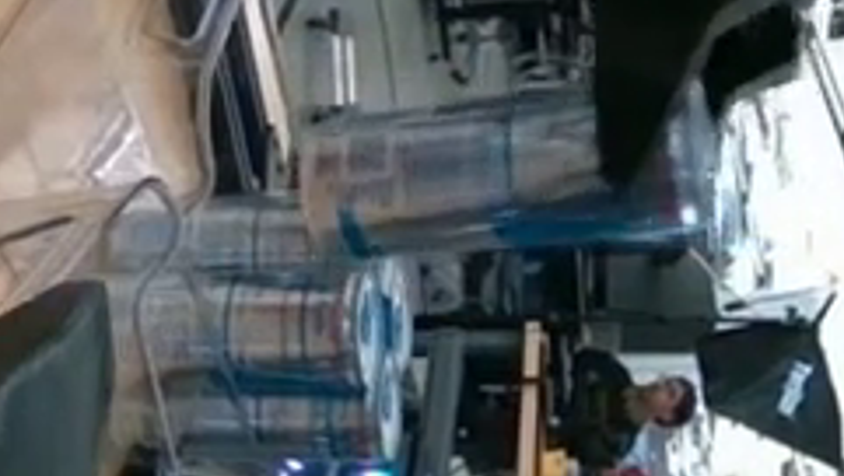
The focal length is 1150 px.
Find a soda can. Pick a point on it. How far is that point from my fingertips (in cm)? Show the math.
Where the fingertips would meet: pixel (476, 341), depth: about 10.9 cm
Soda can: pixel (467, 176), depth: about 39.6 cm
Ahead = object depth - fingertip depth = 39.6 - 10.9 = 28.7 cm
Right of the fingertips: about 2.5 cm
Down from the fingertips: about -0.8 cm
Straight-line distance = sqrt(ahead^2 + right^2 + down^2) = sqrt(28.7^2 + 2.5^2 + (-0.8)^2) = 28.8 cm
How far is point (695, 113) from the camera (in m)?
0.366
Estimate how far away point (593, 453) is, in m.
3.427
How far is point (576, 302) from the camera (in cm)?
354.4
